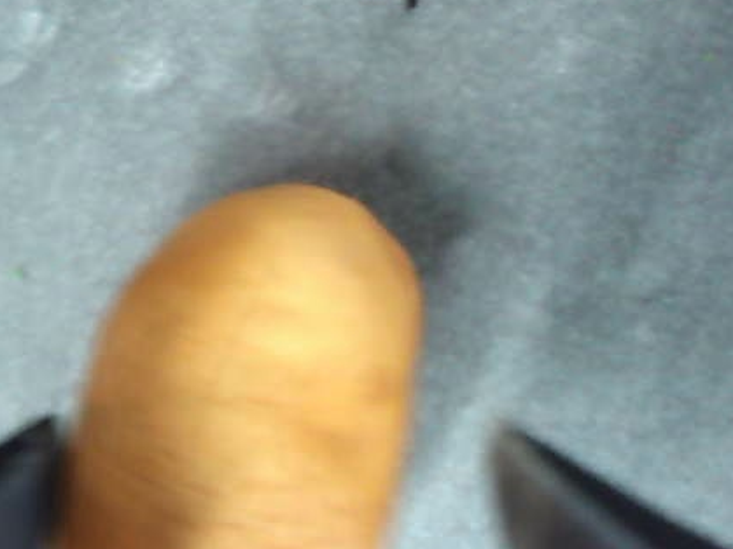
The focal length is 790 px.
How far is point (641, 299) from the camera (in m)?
0.159
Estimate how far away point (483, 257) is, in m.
0.160
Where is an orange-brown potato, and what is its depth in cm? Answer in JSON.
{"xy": [242, 437], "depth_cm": 11.1}
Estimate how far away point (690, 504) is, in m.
0.163
